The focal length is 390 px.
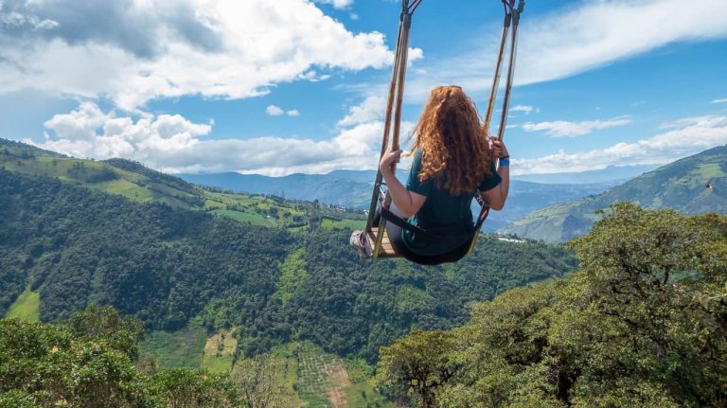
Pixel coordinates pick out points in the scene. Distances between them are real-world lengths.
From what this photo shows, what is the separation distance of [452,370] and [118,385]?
18.2 m

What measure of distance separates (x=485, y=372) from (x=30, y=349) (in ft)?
58.8

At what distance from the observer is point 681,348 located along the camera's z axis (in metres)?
13.1

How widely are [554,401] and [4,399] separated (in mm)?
14809

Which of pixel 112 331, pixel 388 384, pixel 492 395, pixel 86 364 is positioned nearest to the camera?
pixel 86 364

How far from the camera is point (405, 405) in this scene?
25.6 m

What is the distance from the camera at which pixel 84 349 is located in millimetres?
12742

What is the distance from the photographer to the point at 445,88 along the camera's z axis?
313 centimetres

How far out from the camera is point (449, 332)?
81.0 feet

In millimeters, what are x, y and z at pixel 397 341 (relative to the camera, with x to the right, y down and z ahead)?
(2082, 8503, 24359)

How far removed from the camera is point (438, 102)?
3.09 metres

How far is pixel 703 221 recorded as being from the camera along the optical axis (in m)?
18.2

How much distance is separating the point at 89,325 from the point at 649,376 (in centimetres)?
3781

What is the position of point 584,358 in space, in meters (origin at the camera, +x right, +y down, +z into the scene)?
(7.91, 5.52, 14.07)

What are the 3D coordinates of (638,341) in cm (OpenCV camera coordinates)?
(926, 462, 1324)

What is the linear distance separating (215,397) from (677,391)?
16.3 metres

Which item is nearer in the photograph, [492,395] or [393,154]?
[393,154]

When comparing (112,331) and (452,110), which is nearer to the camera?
(452,110)

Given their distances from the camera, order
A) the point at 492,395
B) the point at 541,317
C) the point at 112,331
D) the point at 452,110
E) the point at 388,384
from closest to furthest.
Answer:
1. the point at 452,110
2. the point at 492,395
3. the point at 541,317
4. the point at 388,384
5. the point at 112,331

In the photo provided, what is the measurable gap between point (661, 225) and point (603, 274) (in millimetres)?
2845

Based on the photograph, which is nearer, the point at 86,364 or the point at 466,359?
the point at 86,364

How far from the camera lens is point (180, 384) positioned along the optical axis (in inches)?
605

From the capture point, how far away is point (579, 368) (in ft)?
50.9
